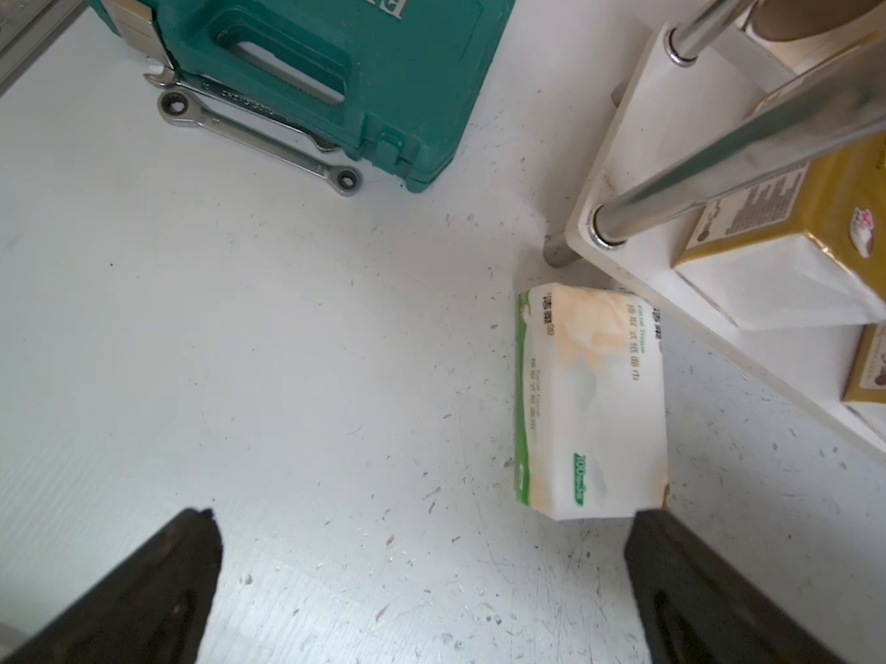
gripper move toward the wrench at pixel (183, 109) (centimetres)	16.1 to the left; 5.5 up; 24.5 forward
